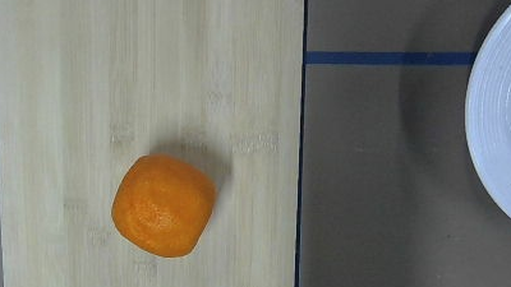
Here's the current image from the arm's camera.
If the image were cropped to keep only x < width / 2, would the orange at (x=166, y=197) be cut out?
no
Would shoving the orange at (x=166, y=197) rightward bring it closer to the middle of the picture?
yes
